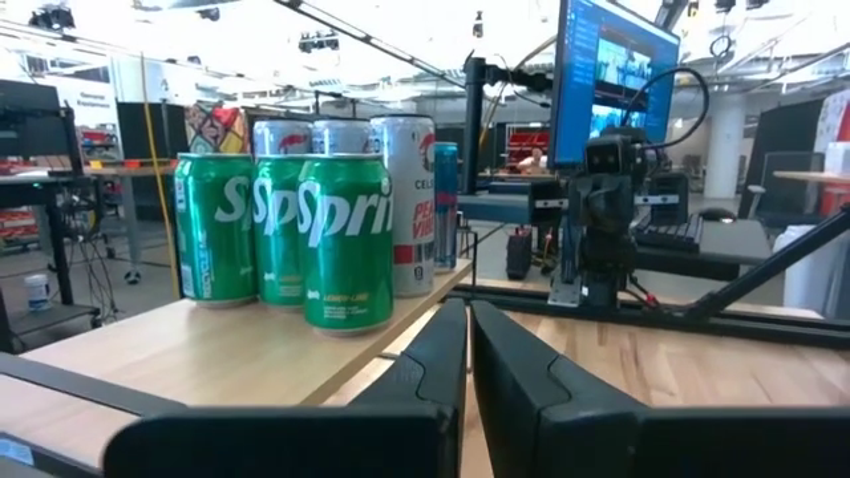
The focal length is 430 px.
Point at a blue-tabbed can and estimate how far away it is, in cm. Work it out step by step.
Location: (446, 154)
Endpoints: (445, 142), (445, 271)
Apparent size = 271 - 142 = 129 px
True size ≈ 13.2 cm
Depth = focal length · true size / apparent size = 430 · 13.2 / 129 = 44.0 cm
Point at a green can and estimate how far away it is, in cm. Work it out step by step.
Location: (343, 179)
Endpoints: (345, 154), (345, 333)
Apparent size = 333 - 154 = 179 px
True size ≈ 11.7 cm
Depth = focal length · true size / apparent size = 430 · 11.7 / 179 = 28.1 cm
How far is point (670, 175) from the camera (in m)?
0.50
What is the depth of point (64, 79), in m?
4.69
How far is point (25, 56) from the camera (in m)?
4.54
